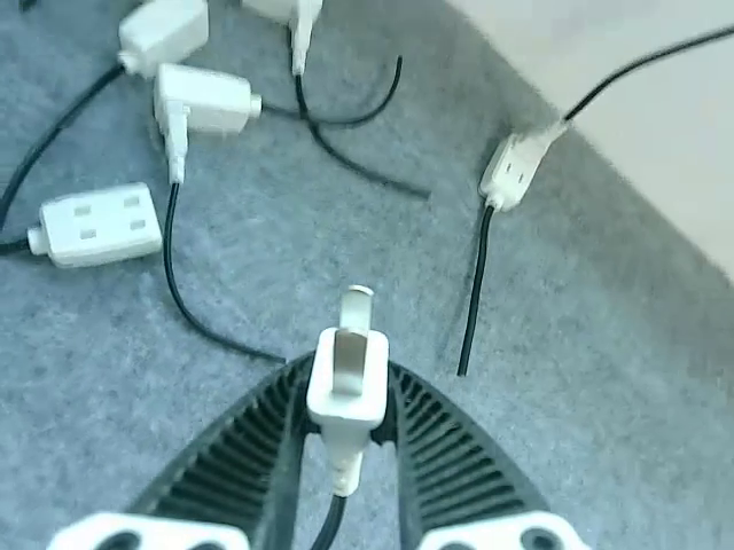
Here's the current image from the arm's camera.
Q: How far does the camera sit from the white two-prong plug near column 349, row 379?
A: 0.111 m
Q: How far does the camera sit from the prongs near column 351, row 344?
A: 0.111 m
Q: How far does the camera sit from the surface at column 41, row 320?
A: 0.245 m
